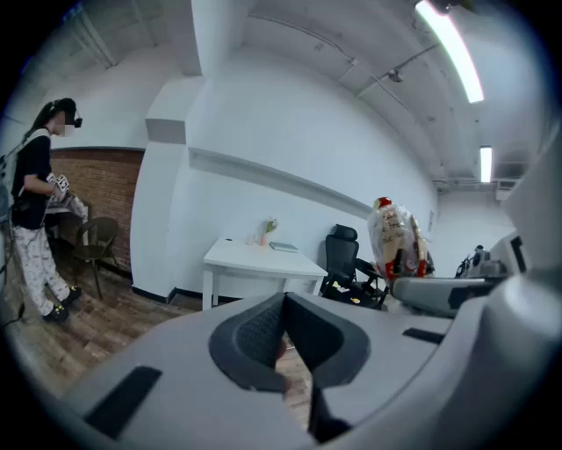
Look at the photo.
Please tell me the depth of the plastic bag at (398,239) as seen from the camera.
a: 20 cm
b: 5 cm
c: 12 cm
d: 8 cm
c
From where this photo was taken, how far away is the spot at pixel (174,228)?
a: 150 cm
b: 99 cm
b
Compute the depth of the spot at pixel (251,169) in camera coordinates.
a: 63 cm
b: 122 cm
b
